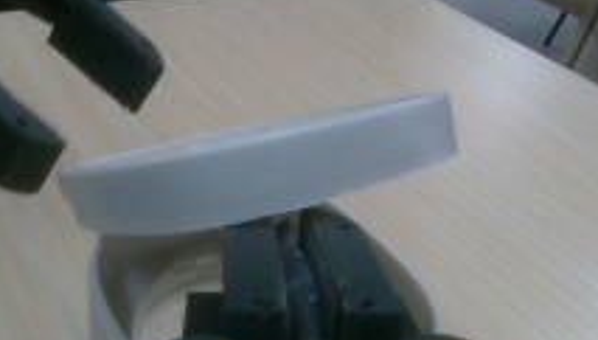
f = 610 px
> Point (534, 119) is how far from point (355, 251)? Use mm. Return JSON.
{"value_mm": 419}
> Tell me the distance from the viewpoint to point (355, 251). Use mm. Return JSON.
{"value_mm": 92}
> In three-dimensional space, how far apart are point (551, 332) and point (360, 29)? Use mm. Return JSON.
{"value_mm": 339}
> Would you say point (534, 119) is behind point (498, 279), depth-wise, from the camera's view? Return JSON.
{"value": true}
> What's the z-distance of point (551, 332) from the camera? Use mm. Return JSON.
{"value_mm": 296}
> Which object has the greater depth, point (26, 127) or point (419, 15)? Return JSON.
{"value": "point (419, 15)"}
> How far is point (360, 29) from me, looking through this camera? Use mm. Return JSON.
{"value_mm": 561}
